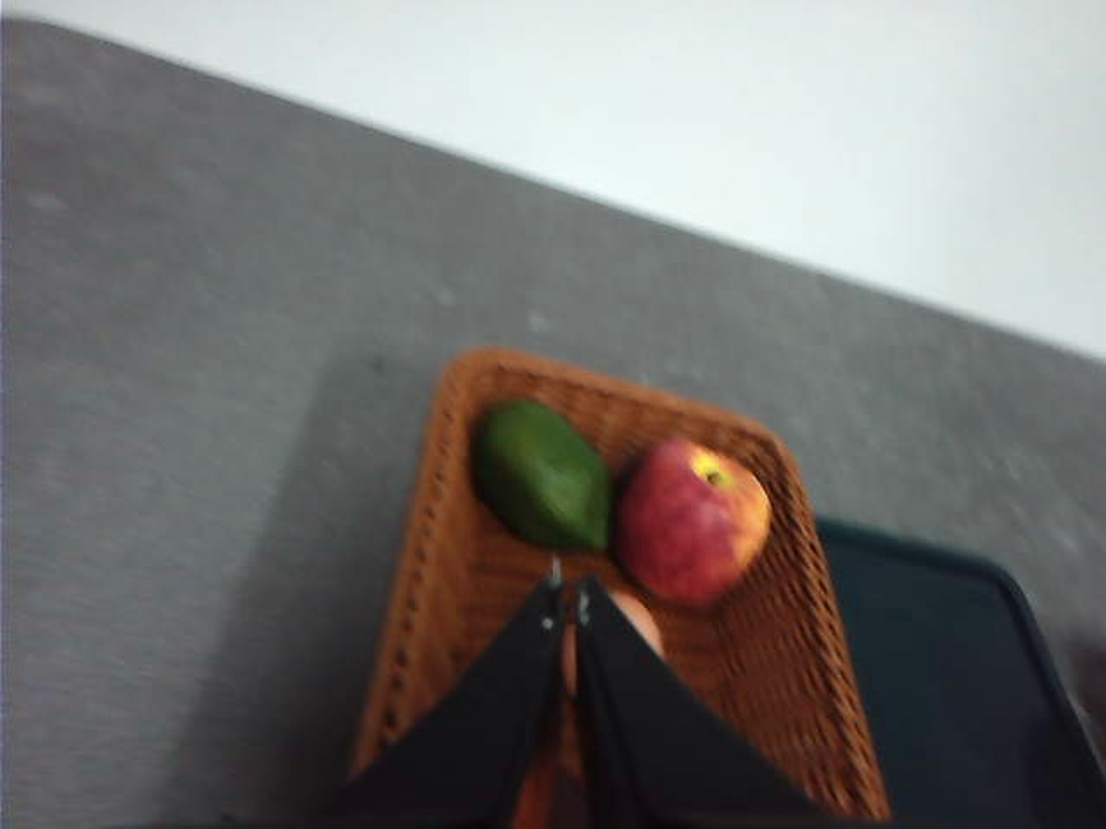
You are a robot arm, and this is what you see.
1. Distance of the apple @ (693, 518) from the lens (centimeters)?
35.4
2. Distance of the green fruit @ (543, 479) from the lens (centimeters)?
36.3
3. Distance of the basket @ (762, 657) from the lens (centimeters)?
36.7
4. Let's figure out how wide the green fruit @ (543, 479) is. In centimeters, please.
6.6
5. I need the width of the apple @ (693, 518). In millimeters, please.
67
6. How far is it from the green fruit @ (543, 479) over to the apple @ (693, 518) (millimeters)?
71
